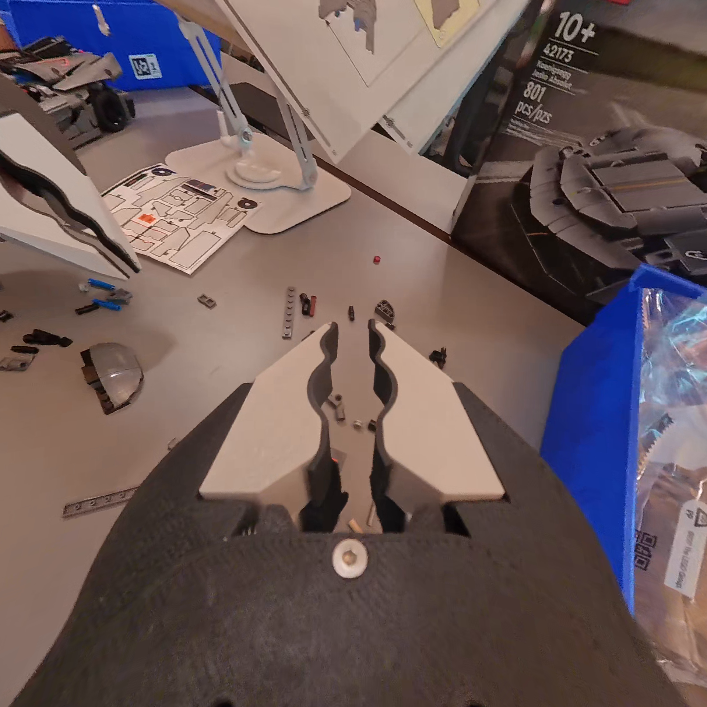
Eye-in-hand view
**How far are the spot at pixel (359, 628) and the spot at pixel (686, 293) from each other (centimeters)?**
31.9 cm

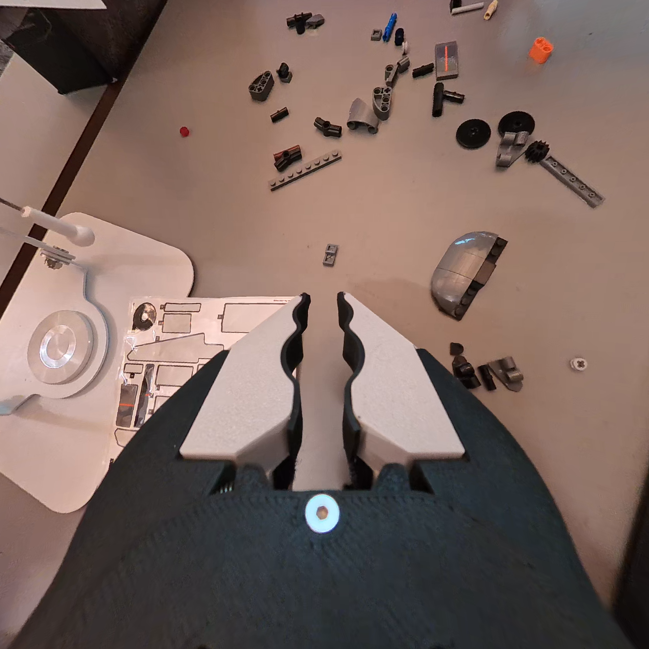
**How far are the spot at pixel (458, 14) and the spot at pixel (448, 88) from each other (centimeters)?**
7.1 cm

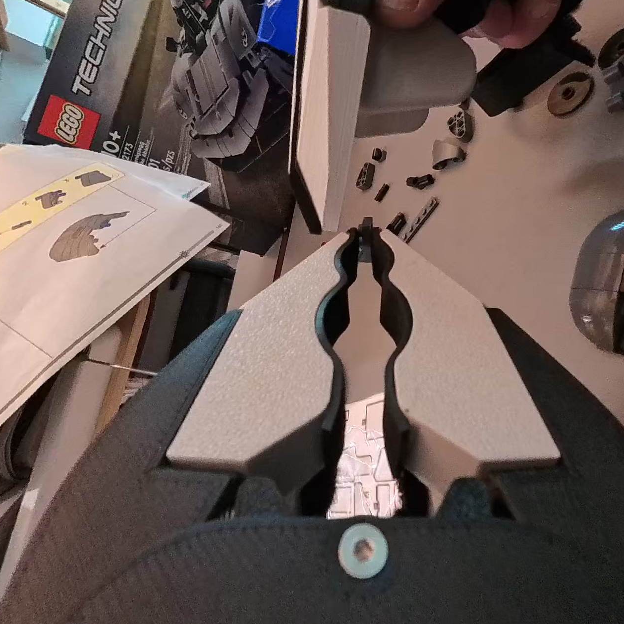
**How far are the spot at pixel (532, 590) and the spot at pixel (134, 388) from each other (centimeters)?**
29.8 cm

